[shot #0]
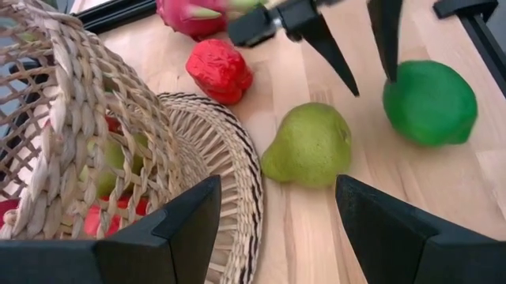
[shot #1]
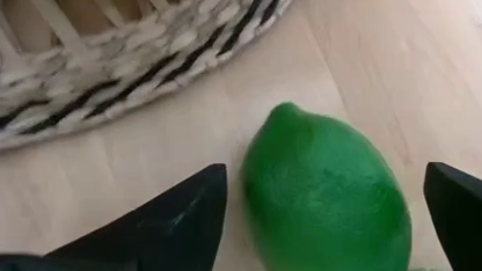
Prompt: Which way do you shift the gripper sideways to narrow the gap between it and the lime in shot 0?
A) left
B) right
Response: B)

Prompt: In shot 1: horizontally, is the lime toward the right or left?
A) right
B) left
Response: A)

